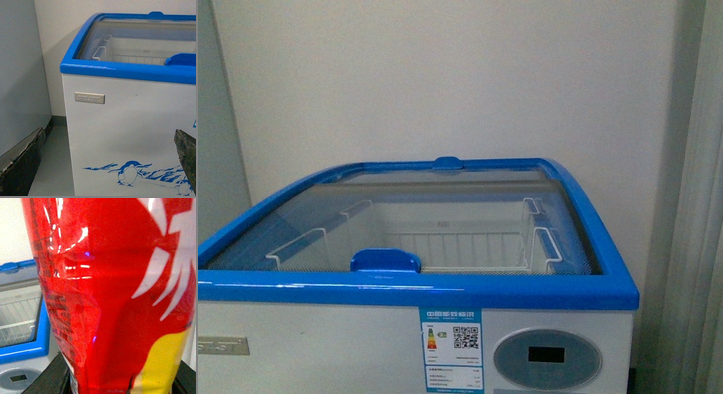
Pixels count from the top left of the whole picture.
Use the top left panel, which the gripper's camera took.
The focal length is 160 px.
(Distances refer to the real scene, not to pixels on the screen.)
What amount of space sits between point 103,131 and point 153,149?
0.463 feet

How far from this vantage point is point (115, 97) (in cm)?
37.3

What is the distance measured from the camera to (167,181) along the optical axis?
49.5 cm

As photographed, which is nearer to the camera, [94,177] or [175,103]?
[175,103]

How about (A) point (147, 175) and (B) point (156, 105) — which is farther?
(A) point (147, 175)

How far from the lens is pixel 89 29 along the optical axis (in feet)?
1.742

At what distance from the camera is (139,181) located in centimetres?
51.8

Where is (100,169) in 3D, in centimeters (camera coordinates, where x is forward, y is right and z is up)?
(51.2, 0.8, -22.6)

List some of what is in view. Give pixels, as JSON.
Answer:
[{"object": "grey cabinet", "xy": [1, 73]}]

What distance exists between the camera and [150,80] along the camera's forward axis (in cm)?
33.6

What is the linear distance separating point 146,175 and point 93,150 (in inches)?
7.41

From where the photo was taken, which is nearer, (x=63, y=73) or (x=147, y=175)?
(x=63, y=73)

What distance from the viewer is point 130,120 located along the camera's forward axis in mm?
398

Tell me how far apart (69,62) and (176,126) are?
290 millimetres

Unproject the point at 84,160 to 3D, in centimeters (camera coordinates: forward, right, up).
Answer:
(50.2, -4.1, -19.4)

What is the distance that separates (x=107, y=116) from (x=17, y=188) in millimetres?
340

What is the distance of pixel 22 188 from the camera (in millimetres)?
75

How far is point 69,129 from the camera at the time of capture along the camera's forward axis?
1.471ft
